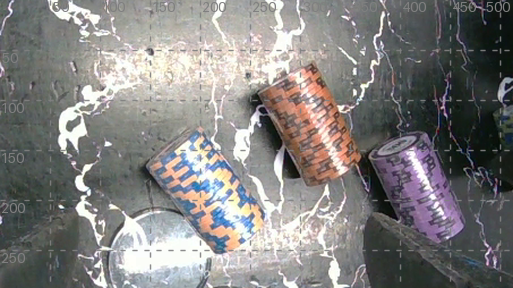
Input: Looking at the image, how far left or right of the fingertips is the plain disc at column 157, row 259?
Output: left: 4.1 centimeters
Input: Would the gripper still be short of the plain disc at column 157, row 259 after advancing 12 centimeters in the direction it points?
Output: no
